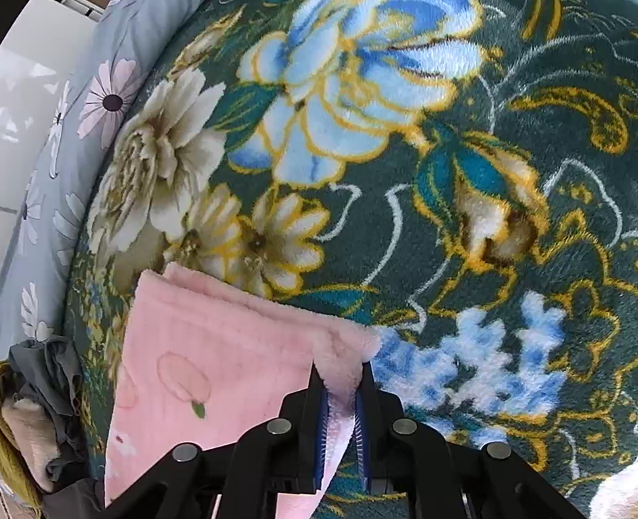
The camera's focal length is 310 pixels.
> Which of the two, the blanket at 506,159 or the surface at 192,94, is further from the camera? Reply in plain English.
The surface at 192,94 sits farther back.
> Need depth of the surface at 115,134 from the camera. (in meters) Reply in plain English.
I'd estimate 0.349 m.
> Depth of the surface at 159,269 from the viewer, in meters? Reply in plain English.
Roughly 0.232 m.
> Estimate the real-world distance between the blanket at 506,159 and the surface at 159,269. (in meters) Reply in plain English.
It comes to 0.253 m.
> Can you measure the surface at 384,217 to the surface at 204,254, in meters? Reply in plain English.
That's roughly 0.128 m.
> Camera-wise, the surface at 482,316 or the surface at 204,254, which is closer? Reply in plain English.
I'd say the surface at 482,316.
